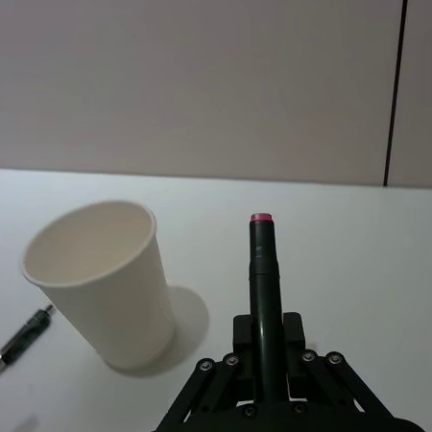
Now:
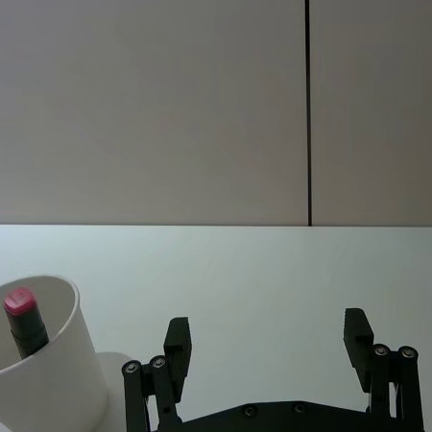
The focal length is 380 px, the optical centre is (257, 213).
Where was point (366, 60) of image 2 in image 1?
out of view
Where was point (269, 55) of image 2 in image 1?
out of view
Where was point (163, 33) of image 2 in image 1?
out of view
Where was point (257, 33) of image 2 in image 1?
out of view
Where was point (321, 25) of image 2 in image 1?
out of view
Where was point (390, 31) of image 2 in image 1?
out of view
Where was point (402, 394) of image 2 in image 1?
on the gripper
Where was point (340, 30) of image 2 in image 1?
out of view
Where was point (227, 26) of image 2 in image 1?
out of view
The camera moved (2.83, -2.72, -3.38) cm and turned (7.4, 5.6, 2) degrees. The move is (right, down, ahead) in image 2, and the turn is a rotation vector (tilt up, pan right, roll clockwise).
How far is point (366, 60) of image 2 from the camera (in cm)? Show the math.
Match in image 1: out of view, so can't triangulate
Depth by eye: about 38.3 cm
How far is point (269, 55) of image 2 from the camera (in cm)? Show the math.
Match in image 1: out of view, so can't triangulate
Depth by eye: about 39.2 cm
